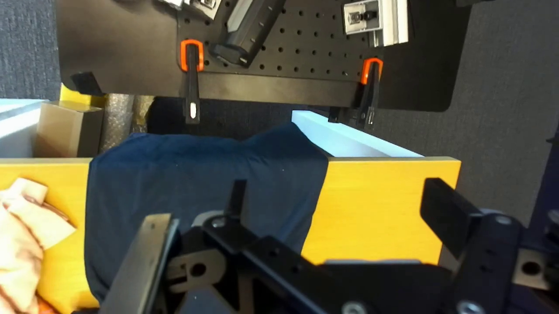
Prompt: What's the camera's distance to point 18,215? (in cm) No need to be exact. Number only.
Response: 40

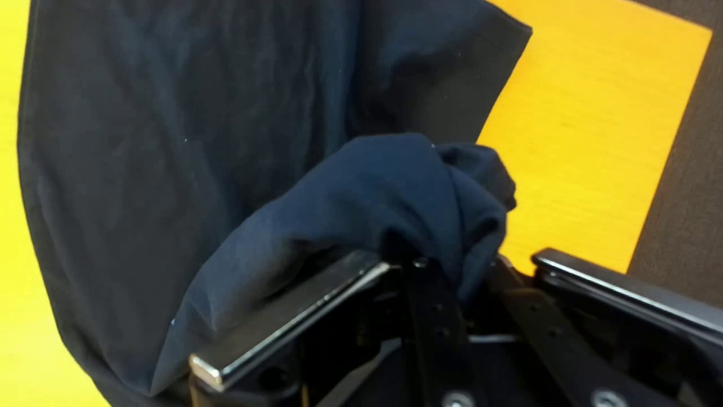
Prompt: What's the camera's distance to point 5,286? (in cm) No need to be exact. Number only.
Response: 30

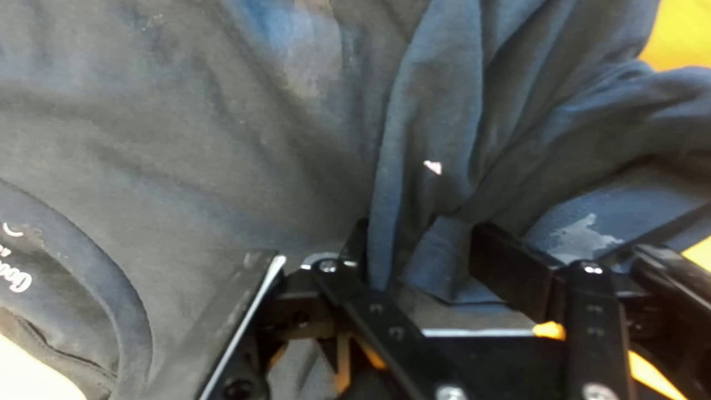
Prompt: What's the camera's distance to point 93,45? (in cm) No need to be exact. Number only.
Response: 15

